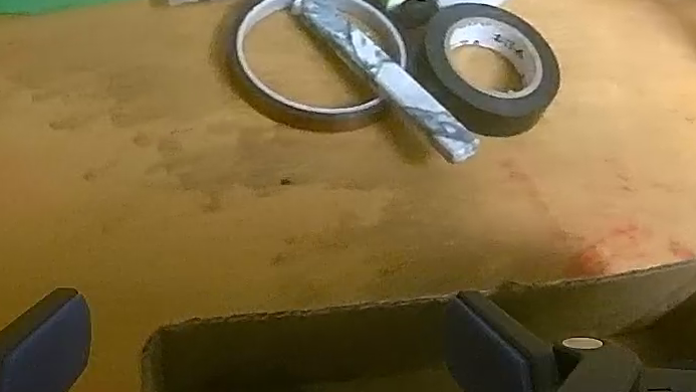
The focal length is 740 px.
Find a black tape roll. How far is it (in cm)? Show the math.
Pixel: (489, 113)
Endpoints: (436, 14), (540, 118)
Apparent size = sqrt((540 - 436)**2 + (118 - 14)**2) = 147 px
Physical size ~ 6.7 cm
Distance = focal length * physical size / apparent size = 740 * 6.7 / 147 = 33.7 cm
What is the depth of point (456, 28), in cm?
33.3
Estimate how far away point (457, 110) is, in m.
0.313
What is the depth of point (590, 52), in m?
0.357
